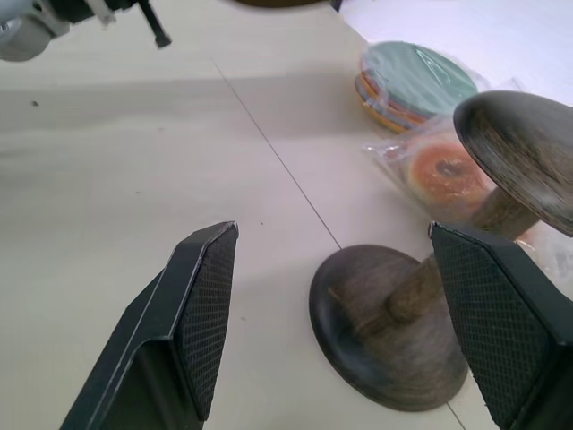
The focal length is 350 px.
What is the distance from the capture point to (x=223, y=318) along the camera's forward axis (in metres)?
0.082

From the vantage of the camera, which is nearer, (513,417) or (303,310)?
(513,417)

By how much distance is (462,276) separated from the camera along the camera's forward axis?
0.083m

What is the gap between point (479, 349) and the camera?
0.075m

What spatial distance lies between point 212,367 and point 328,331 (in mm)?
244

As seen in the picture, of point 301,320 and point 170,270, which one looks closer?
point 170,270

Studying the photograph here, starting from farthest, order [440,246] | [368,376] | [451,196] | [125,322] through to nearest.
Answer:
[451,196]
[368,376]
[440,246]
[125,322]

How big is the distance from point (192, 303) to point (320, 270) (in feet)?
0.934

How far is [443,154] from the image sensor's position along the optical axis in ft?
1.480

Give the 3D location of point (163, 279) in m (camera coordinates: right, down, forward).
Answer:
(-0.023, 0.013, 0.067)

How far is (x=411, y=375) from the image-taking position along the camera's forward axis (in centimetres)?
29.0

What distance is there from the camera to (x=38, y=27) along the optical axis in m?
0.269

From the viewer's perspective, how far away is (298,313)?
31.4 centimetres

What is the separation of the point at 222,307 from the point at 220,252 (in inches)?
0.51

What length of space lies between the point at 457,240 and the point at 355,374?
0.761 feet

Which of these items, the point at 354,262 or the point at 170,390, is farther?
the point at 354,262

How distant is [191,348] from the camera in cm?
6.3

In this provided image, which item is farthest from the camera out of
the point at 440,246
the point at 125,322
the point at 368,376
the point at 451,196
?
the point at 451,196

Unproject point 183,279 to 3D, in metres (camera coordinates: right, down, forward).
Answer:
(-0.019, 0.013, 0.067)

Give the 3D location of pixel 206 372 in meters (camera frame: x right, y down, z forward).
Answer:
(-0.015, 0.031, 0.070)

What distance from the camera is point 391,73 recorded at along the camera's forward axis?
0.555m

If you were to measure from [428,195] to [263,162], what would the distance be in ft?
0.682
